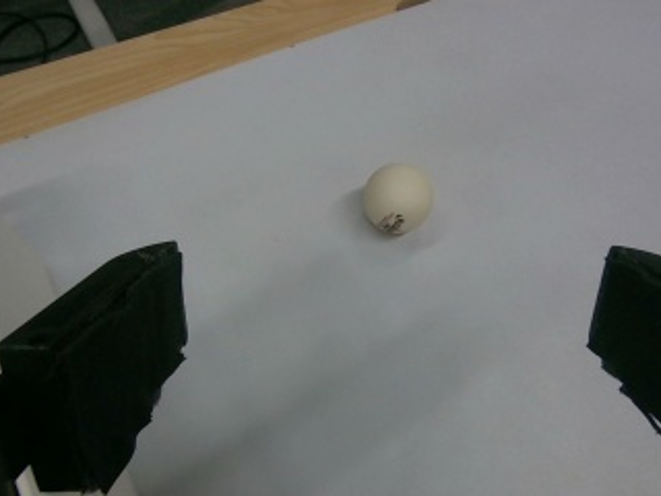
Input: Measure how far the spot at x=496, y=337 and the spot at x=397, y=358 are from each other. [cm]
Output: roughly 6 cm
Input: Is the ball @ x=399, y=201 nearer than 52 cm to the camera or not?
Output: yes
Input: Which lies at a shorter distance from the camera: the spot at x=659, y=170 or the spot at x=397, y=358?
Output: the spot at x=397, y=358
